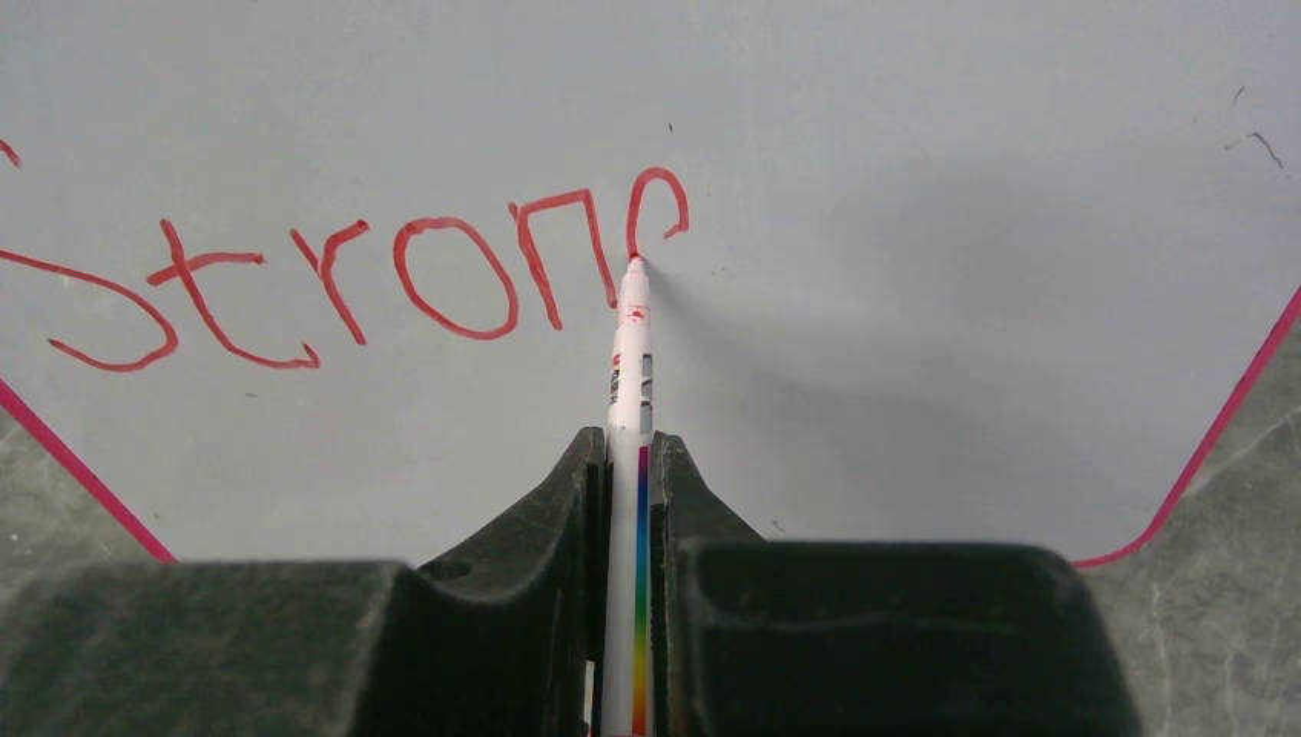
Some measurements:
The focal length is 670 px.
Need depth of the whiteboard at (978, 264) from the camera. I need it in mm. ~202 millimeters
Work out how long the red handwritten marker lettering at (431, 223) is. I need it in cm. ~4.1 centimeters
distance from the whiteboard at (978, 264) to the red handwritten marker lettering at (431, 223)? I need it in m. ~0.160 meters
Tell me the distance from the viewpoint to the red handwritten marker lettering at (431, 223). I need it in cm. ~17.7 centimeters
